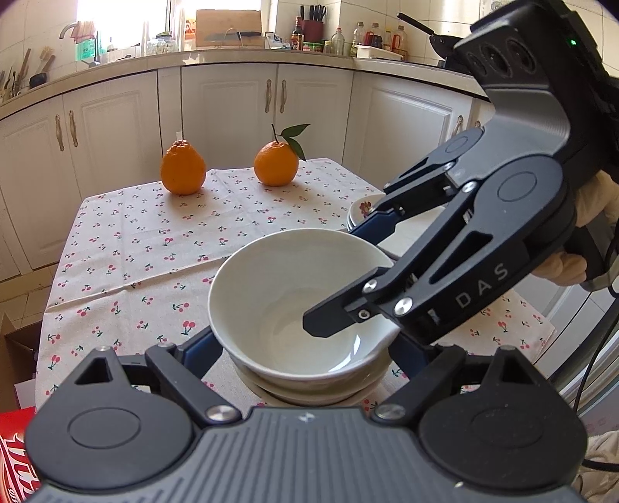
Can you tell how far the spot at pixel (x=313, y=42) is from the camera?

1.253m

Give the depth of the spot at pixel (x=541, y=189) relative to the camera.

0.072m

Along the viewing direction, how far away is the spot at pixel (x=392, y=77)?

0.939m

the spot at pixel (x=151, y=307) vs the spot at pixel (x=298, y=57), which is further away

The spot at pixel (x=298, y=57)

What's the camera's distance to the spot at pixel (x=243, y=205)?

0.445m

